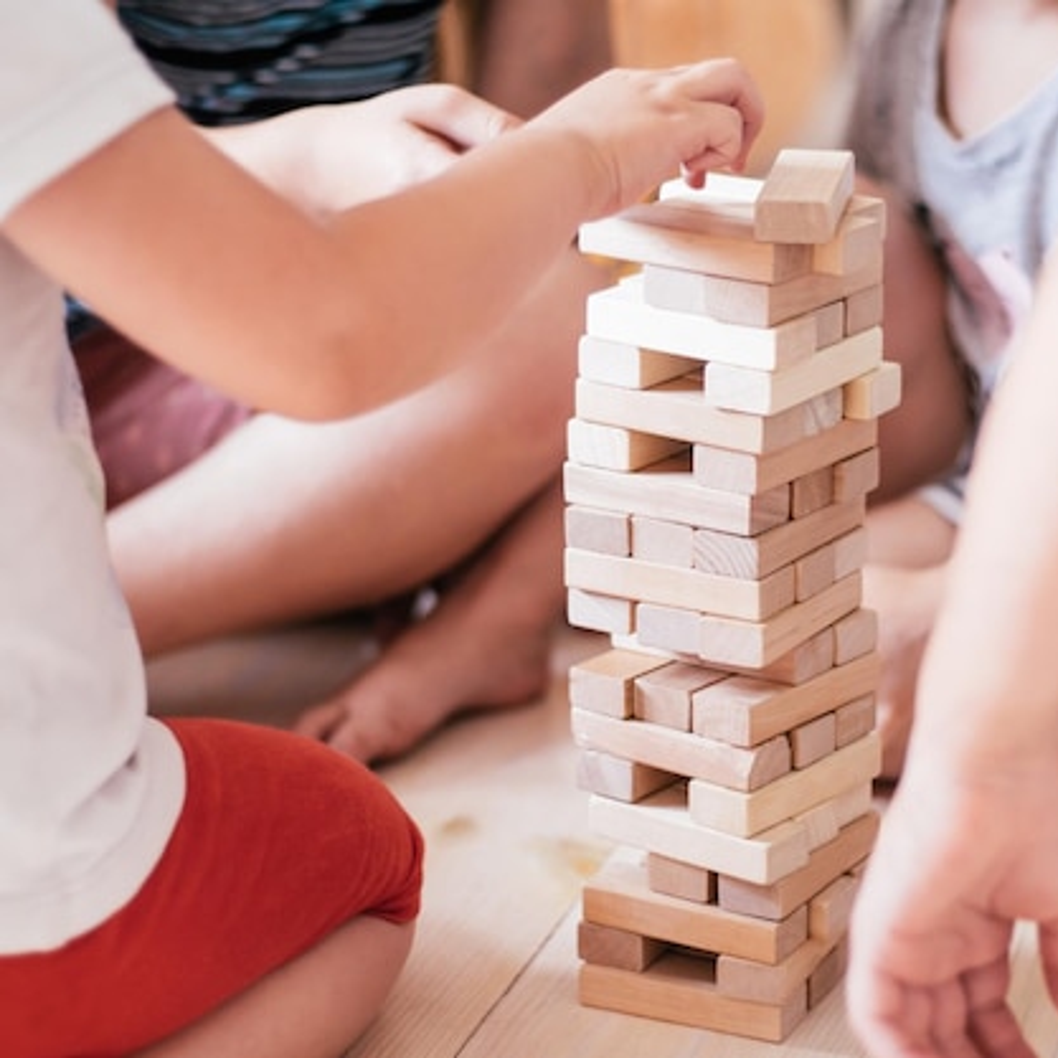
21 cm wide hole, the wooden block tower seen at column 731, row 594 pass or not
yes

Determine whether the top wooden block seen at column 805, row 196 is narrower than 5.8 cm.
yes

The wooden block seen at column 701, row 417 is how far from the camera? Measure in cm.
I'd say 104.5 cm.

